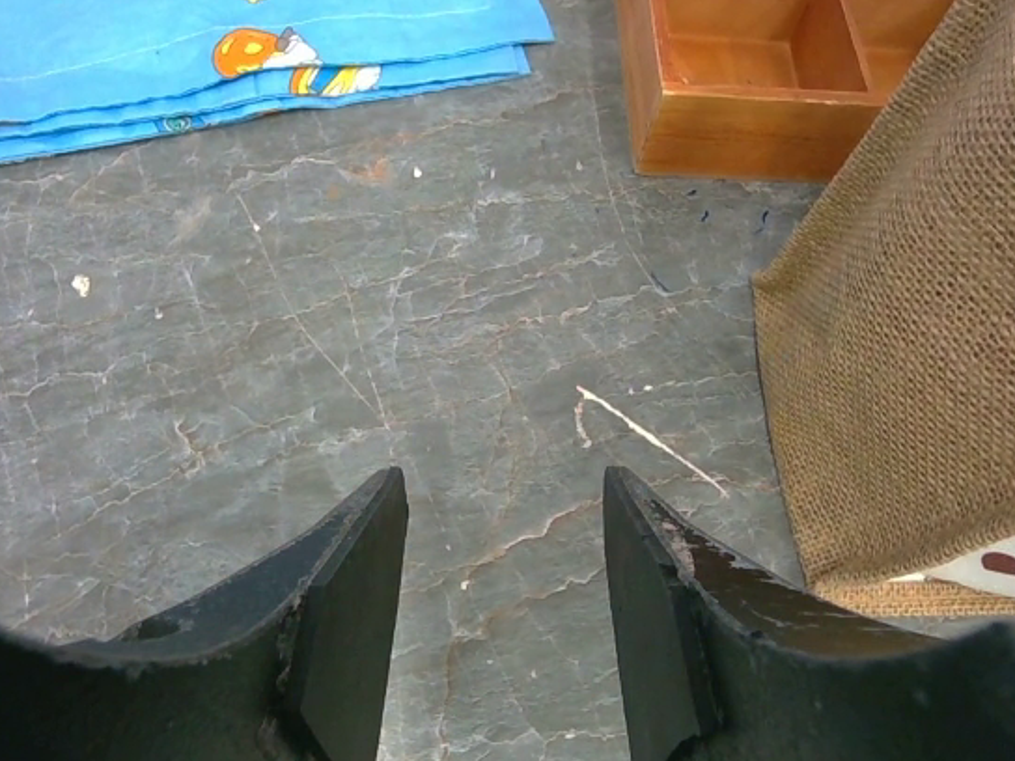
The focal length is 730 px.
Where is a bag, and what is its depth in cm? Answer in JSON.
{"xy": [926, 308], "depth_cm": 19.8}
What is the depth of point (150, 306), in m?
0.283
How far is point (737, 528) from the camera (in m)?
0.263
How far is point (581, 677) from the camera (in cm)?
23.9
